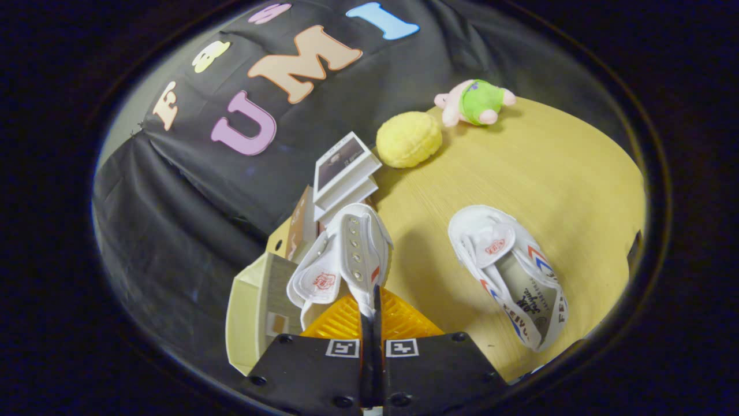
If I drew a straight line from the yellow plush ball near (409, 139) to the surface at (457, 111), how long would it be? If something is missing from the image, reply "can't see it".
Answer: 15.4cm
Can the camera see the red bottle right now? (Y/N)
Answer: N
ok so the cream storage box and the surface at (299, 339), which one is further away from the camera in this shot
If something is missing from the image, reply "can't see it".
Answer: the cream storage box
